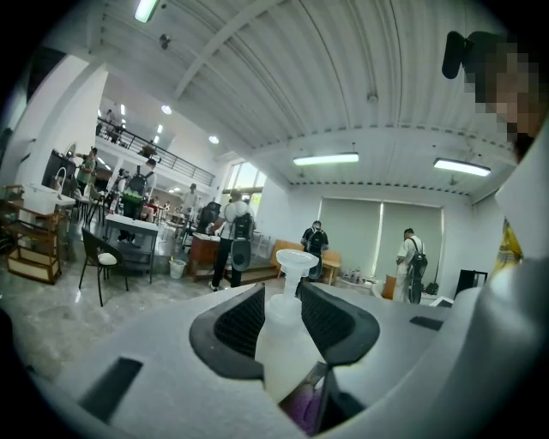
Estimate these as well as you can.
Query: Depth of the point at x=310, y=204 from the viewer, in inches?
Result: Somewhere near 159.9in.
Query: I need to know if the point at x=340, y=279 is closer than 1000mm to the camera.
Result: No.
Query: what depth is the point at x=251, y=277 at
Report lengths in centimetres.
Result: It's 261.0cm away.
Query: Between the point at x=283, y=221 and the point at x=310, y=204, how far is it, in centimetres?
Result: Roughly 106.5cm.
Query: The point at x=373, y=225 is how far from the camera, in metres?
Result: 3.069m.
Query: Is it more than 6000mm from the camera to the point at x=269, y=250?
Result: No.
